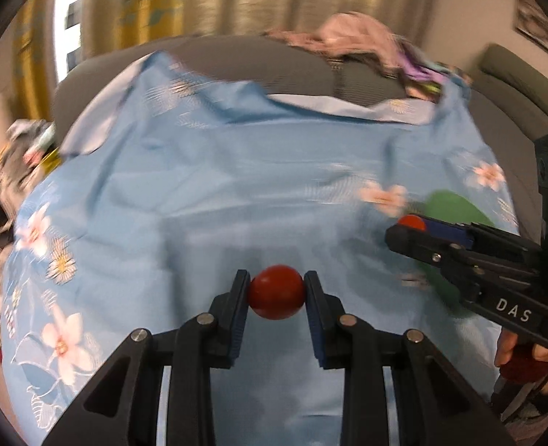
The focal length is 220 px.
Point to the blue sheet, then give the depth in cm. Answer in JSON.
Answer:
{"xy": [205, 201], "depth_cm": 26.2}

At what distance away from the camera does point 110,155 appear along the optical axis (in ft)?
1.022

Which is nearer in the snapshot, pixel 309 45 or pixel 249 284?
pixel 249 284

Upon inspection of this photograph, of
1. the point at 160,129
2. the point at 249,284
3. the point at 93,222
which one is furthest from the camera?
the point at 160,129

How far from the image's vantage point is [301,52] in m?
0.450

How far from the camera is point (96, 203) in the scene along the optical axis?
0.255 meters

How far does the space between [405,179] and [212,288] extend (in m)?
0.420

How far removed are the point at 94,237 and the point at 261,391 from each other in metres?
0.257

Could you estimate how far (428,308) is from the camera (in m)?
0.199

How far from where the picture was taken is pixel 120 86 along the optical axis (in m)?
0.313

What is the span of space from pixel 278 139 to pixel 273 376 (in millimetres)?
405

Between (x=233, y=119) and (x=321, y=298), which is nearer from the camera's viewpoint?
(x=321, y=298)

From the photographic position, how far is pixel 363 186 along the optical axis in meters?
0.314

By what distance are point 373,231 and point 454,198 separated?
172 millimetres

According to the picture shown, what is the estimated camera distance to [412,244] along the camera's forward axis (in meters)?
0.111

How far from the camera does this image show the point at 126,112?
1.161 ft

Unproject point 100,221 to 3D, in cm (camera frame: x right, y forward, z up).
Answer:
(-23.2, 23.2, 0.1)

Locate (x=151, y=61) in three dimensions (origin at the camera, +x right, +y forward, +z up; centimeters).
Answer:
(-25.4, 31.7, 33.0)
